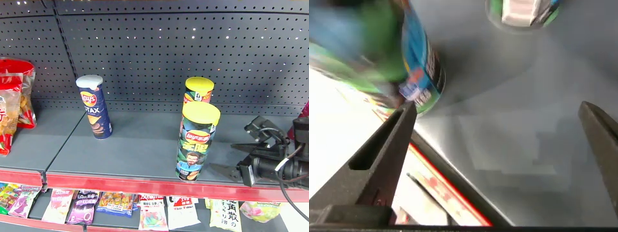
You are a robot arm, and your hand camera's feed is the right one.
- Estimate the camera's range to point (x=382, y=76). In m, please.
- Somewhere near 0.120 m.
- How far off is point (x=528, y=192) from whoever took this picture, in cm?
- It's about 14.8 cm away.
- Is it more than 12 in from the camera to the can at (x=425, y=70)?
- nope
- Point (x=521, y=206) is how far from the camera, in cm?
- Its depth is about 14.5 cm.
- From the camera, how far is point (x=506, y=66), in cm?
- About 18.1 cm from the camera.
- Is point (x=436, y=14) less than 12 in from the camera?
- yep
